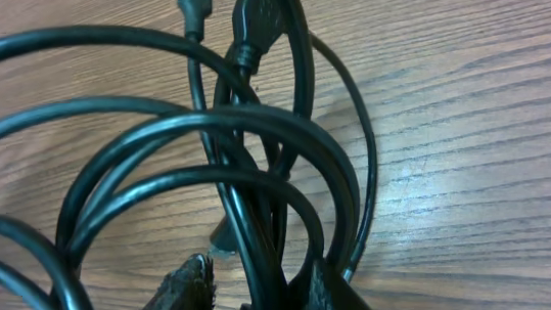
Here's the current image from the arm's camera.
By what amount is the surface at <168, 152> deeper than the surface at <373, 183>?
(1) 2.3 inches (2) 1.5 inches
Answer:
1
In terms of depth, which comes first from the camera: the surface at <353, 135> or the surface at <161, 308>?
(1) the surface at <161, 308> (2) the surface at <353, 135>
Answer:
1
how far away is the surface at <168, 152> from the surface at <187, 201>
(1) 1.7 inches (2) 3.3 inches
Answer:
1
How far off is the surface at <173, 222> from the surface at <353, 135>?
(1) 1.4 inches (2) 5.5 inches (3) 2.8 inches
Answer:
2
